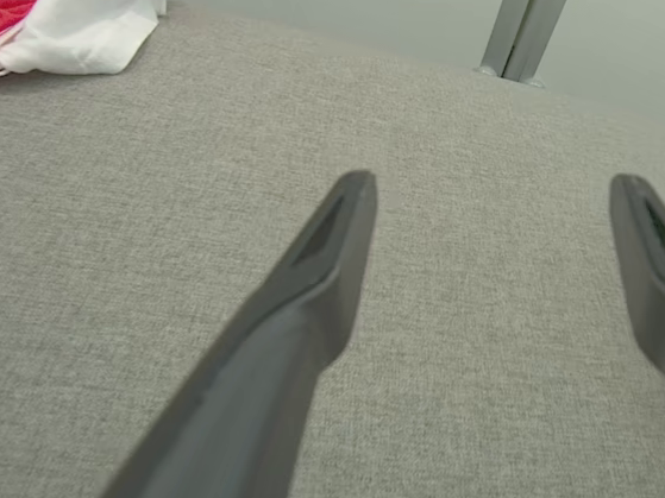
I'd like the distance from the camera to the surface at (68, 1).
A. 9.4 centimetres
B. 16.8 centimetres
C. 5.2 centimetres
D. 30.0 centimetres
D

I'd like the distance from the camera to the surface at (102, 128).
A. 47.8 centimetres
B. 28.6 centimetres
B

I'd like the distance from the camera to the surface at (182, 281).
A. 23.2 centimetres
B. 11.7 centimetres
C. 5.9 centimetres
A

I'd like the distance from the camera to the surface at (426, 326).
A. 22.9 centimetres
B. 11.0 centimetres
A

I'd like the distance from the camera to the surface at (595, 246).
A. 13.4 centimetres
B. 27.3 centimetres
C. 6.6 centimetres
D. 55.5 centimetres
B

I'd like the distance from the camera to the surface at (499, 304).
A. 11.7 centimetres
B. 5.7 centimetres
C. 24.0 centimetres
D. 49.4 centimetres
C

